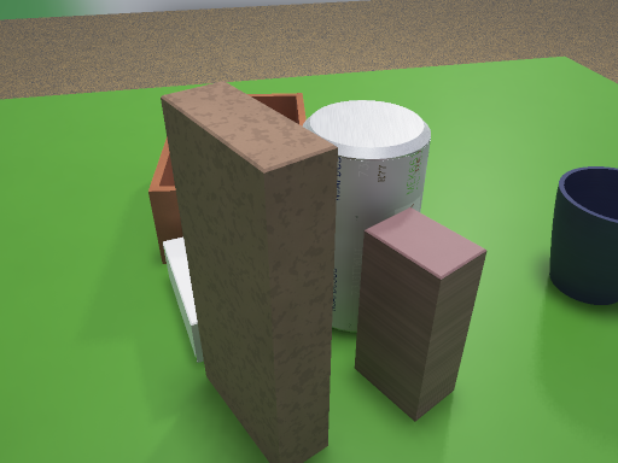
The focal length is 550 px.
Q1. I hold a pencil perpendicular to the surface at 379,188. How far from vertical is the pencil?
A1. 90°

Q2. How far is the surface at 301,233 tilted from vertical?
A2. 0°

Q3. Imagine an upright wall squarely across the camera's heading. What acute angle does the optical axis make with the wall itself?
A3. 55°

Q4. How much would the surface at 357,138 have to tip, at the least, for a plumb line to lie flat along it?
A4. 90°

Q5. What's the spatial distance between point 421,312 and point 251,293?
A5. 8.1 cm

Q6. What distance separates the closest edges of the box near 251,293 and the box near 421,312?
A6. 4.1 cm

